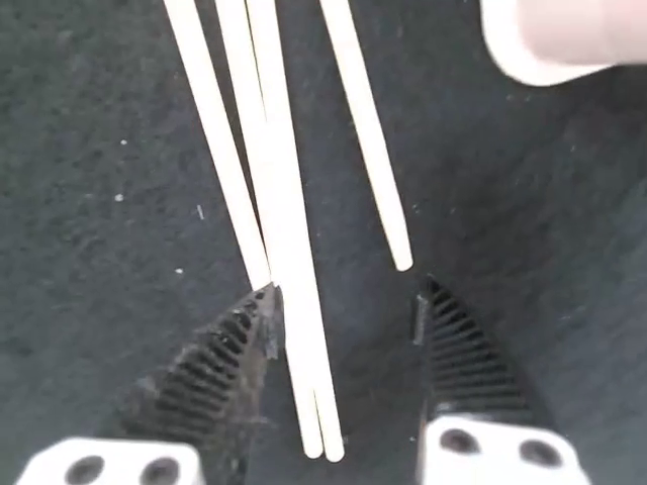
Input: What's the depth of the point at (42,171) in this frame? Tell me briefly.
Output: It's roughly 10.7 centimetres from the lens.
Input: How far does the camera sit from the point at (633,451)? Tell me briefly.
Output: Maybe 19.1 centimetres.
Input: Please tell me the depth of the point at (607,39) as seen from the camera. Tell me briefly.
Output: The depth is 9.2 centimetres.
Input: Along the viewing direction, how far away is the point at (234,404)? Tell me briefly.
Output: Close to 8.9 centimetres.
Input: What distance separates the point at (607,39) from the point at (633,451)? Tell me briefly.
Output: It's about 18.0 centimetres.
